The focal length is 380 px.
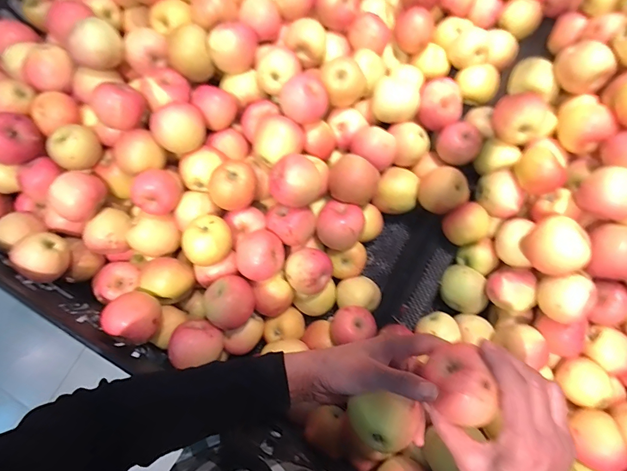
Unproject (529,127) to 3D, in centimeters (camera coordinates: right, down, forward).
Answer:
(28.8, -14.3, 50.3)

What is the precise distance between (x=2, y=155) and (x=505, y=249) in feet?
2.224

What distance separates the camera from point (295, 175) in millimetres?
460

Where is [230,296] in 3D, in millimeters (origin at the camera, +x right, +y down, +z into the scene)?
(-101, 74, 461)

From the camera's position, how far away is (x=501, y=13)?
62.3 cm

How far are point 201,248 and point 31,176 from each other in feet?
0.920

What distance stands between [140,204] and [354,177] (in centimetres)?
27.9

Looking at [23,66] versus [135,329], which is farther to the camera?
[23,66]

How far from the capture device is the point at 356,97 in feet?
1.789

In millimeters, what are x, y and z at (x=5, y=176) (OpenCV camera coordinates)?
(-435, -84, 534)

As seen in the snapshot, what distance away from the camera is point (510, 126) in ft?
1.654

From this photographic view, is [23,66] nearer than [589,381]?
No

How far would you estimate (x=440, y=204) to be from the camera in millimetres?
533

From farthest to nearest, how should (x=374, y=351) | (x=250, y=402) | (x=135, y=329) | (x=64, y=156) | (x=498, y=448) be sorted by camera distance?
(x=64, y=156) > (x=135, y=329) > (x=250, y=402) > (x=374, y=351) > (x=498, y=448)

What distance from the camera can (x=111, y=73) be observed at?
1.822 ft

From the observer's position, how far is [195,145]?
50.6 cm

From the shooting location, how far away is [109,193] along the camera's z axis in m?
0.536

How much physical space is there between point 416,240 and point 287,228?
20.5 cm

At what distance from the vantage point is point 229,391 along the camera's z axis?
38.2cm

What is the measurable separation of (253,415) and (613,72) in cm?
62.3

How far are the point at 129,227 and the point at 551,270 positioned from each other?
1.781 ft

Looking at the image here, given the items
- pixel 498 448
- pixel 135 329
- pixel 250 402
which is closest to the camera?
pixel 498 448
